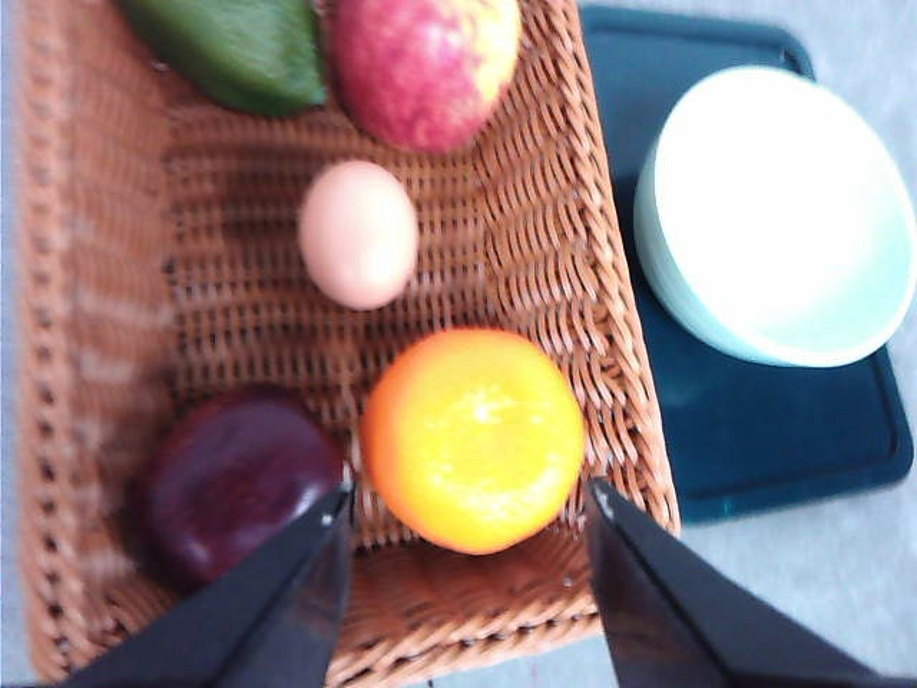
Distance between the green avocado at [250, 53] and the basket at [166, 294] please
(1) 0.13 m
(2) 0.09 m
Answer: (2)
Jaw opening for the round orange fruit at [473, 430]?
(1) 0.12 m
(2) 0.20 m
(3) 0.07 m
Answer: (3)
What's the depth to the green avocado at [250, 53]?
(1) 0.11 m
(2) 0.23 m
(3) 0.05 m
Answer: (2)
